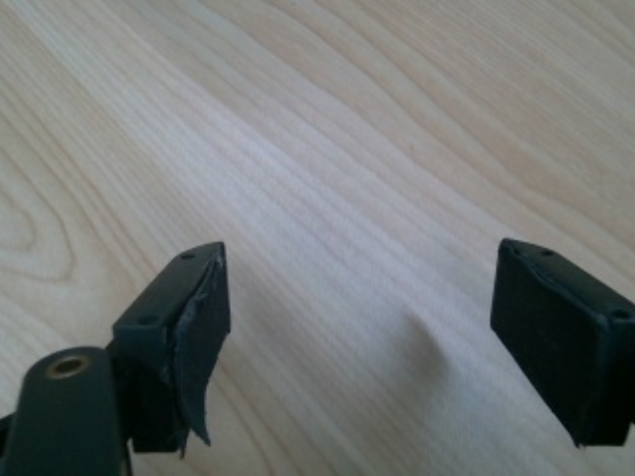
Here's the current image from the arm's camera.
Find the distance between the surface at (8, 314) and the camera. 4.2 inches.
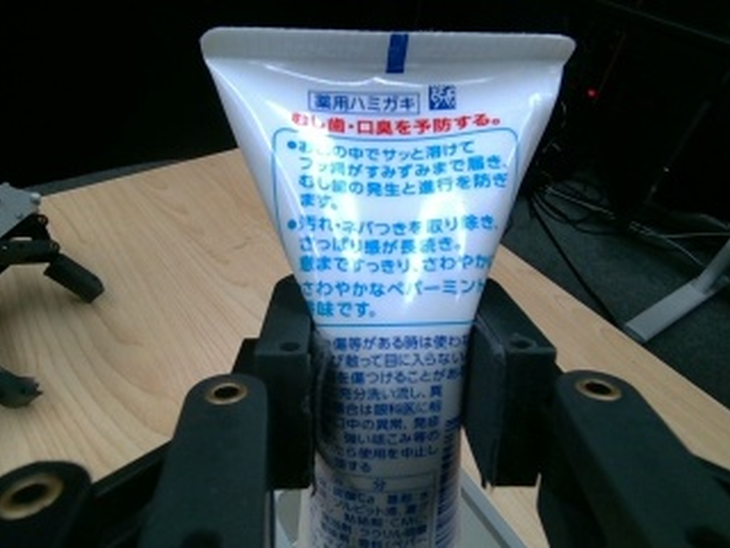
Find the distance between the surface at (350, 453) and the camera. 3.3 inches.
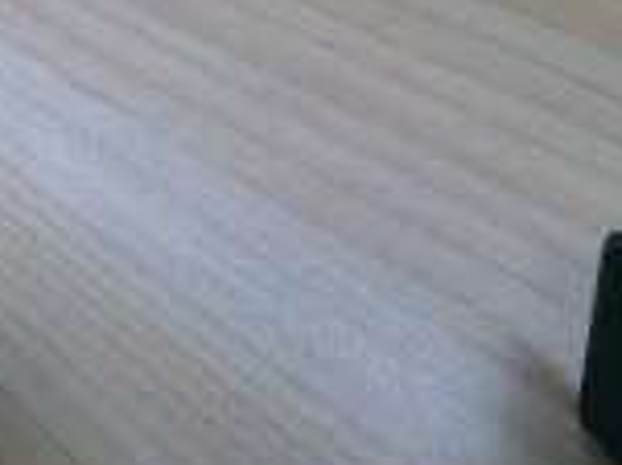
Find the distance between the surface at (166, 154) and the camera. 4.7 inches.
